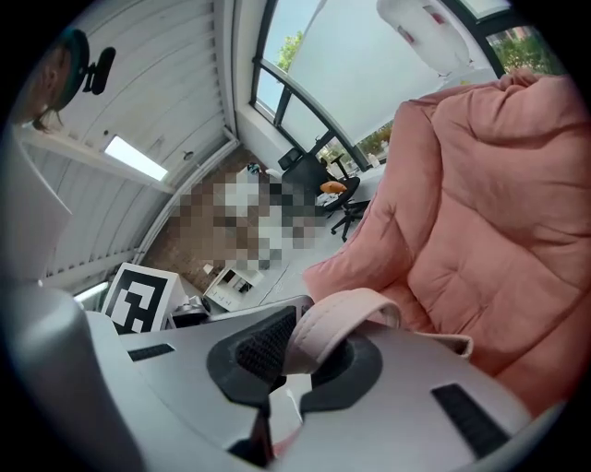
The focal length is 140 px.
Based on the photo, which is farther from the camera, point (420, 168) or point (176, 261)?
point (176, 261)

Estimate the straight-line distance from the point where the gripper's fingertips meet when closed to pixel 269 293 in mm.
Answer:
2388

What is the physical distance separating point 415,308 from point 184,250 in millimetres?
4026

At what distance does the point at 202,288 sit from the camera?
308.5cm

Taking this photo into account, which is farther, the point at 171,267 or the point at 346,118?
the point at 171,267

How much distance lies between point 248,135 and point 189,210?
7.117 feet

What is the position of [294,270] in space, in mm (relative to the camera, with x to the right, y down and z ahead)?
(-71, 500, 2193)

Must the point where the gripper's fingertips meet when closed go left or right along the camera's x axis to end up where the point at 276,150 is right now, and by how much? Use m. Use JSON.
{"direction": "left", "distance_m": 0.400}

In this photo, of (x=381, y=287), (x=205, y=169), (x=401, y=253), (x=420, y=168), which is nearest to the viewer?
(x=420, y=168)

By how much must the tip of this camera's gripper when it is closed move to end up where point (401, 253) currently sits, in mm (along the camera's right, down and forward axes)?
(305, -10, 247)

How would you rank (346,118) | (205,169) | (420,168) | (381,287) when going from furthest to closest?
1. (205,169)
2. (346,118)
3. (381,287)
4. (420,168)

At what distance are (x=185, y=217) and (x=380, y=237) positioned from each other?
3815 millimetres

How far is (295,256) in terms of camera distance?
257.1 cm

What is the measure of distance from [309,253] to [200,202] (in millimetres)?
2778

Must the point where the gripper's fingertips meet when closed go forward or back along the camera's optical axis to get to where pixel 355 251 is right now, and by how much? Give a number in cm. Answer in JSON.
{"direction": "forward", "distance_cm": 33.0}

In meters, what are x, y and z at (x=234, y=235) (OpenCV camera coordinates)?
(-1.543, -0.088, 3.178)

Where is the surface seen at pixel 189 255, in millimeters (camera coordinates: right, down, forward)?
(-2655, 406, 2912)

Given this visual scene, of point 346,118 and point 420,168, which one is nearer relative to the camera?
point 420,168

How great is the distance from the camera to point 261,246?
3395 mm

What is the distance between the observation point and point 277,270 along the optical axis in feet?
8.953

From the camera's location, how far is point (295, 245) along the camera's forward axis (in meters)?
2.941

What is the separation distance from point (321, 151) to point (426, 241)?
2292 mm

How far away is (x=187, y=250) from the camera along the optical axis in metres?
2.884

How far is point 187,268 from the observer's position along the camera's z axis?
2.927 metres

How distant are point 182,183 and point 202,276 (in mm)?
2269

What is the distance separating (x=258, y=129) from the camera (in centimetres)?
208.0

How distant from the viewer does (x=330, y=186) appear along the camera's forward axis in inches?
54.00
